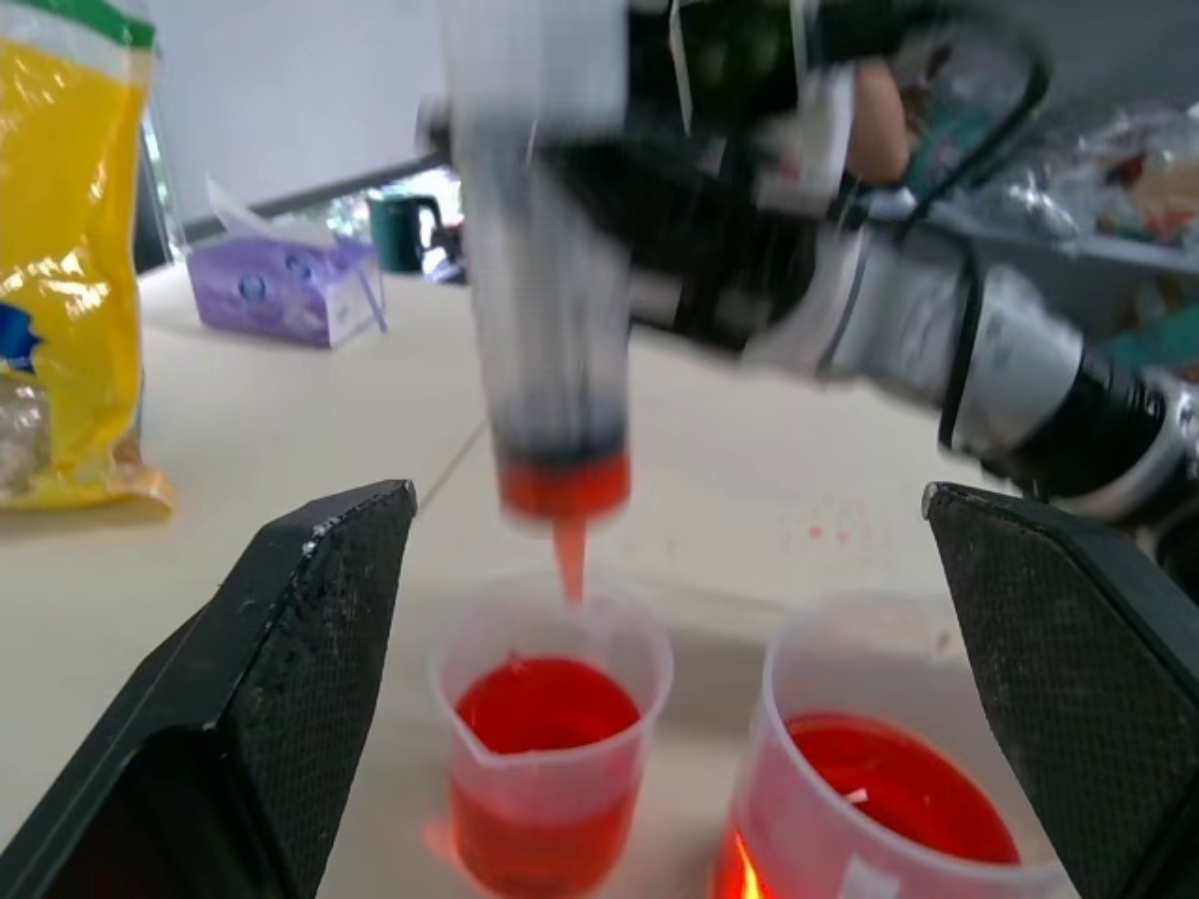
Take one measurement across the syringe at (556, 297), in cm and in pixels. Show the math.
Real size ≈ 3.7 cm
Edges: (475, 298), (626, 297)
Apparent size = √((626 - 475)² + (298 - 297)²) = 151 px
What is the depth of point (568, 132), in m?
0.154
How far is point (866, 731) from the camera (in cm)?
25.1
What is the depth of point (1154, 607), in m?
0.065
